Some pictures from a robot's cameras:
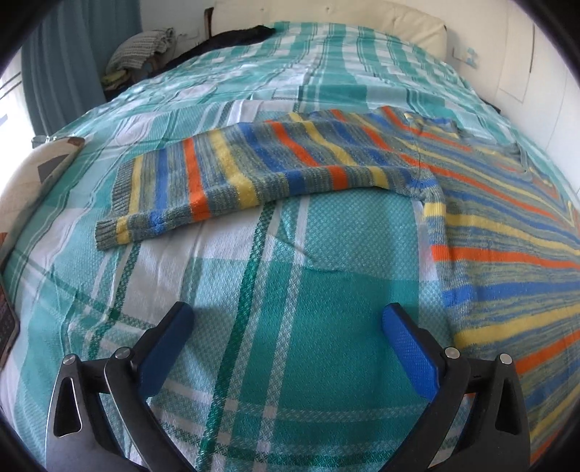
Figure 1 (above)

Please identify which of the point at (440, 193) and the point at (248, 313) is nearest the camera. point at (248, 313)
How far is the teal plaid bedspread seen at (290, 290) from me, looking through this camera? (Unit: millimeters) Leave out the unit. 98
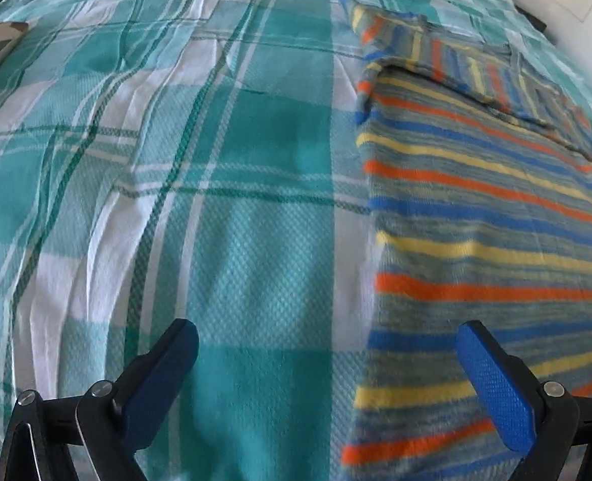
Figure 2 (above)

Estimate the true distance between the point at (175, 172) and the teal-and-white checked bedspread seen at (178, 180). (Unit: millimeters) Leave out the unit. 6
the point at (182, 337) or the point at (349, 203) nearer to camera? point at (182, 337)
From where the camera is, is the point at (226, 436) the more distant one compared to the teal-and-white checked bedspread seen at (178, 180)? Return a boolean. false
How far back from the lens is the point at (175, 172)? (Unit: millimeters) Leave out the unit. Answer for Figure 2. 165
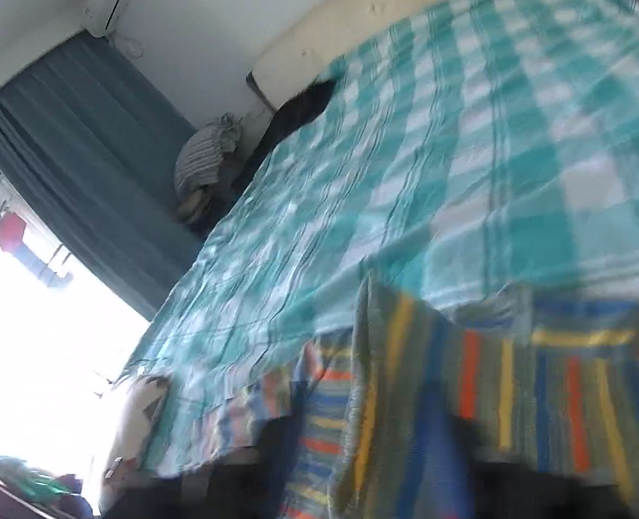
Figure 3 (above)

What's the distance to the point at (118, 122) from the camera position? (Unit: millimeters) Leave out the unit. 1901
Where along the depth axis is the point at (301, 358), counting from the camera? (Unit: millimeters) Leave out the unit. 430
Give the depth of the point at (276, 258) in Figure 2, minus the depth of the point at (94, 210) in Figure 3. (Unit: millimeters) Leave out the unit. -1514
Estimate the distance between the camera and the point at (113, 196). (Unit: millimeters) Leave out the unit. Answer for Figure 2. 152
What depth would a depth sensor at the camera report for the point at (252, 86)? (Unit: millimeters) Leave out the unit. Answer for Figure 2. 209
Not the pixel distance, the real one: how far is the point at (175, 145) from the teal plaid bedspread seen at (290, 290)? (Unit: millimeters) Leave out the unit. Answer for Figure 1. 172
